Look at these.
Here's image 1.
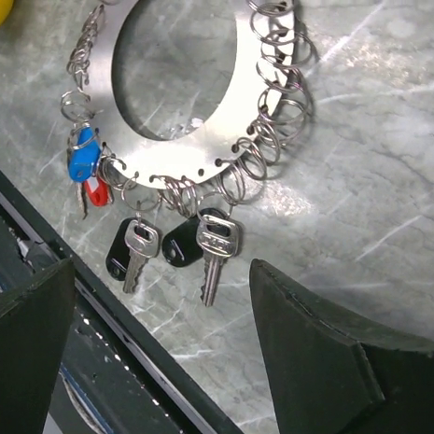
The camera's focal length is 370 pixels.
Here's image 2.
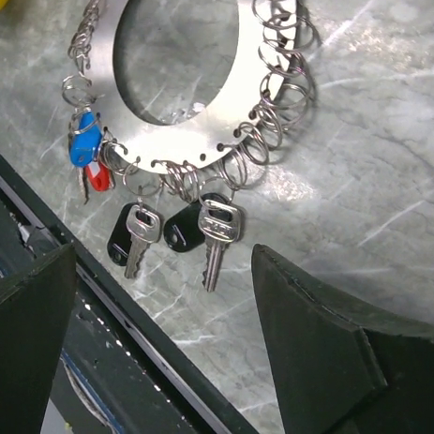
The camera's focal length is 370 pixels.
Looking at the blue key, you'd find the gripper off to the right in this shot.
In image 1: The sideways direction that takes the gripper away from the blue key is right.
